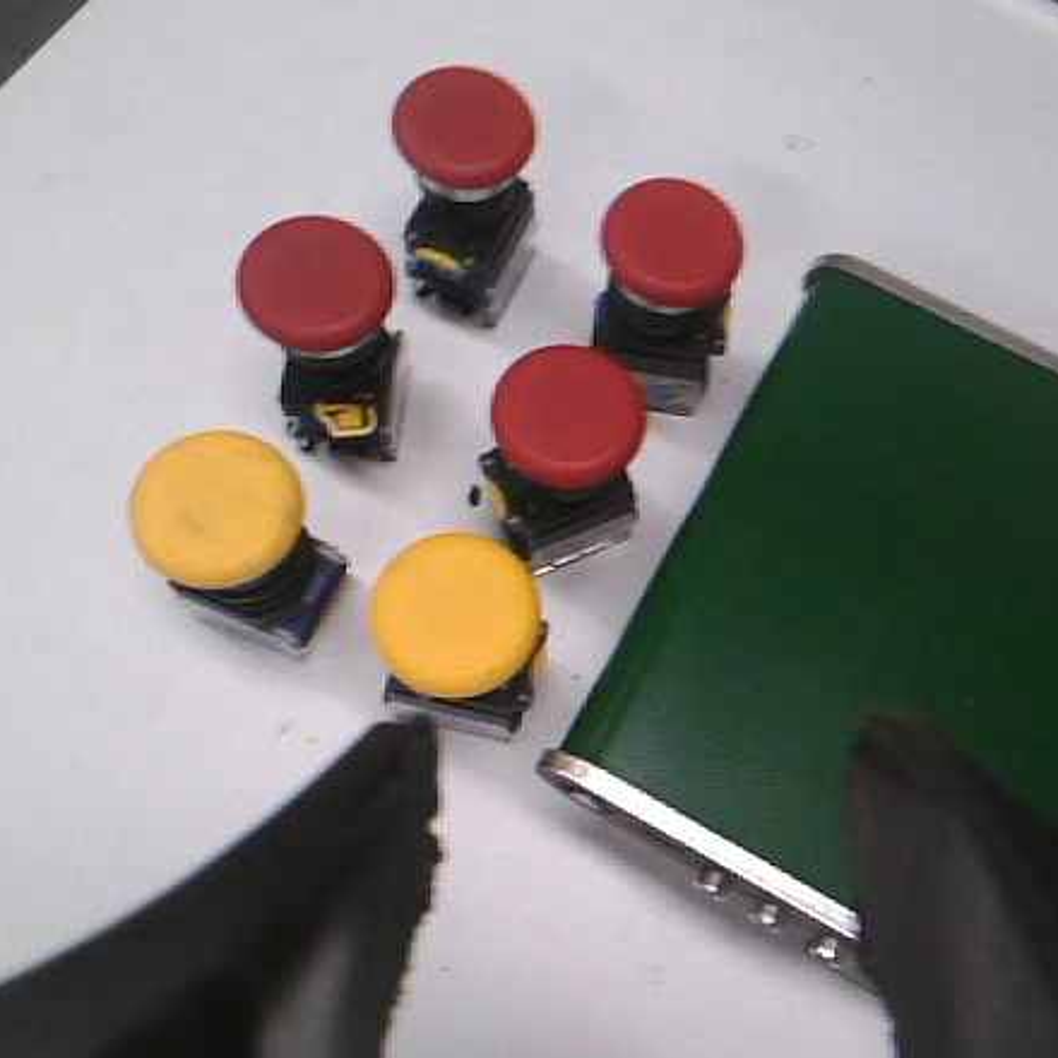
**Would a rightward swipe starting at the yellow cap at (217, 506), as seen by the camera, head toward the red button at (568, 414)?**
yes

**Would the NumPy slice img[:, img.shape[1] // 2:] include the yellow cap at (217, 506)?**
no

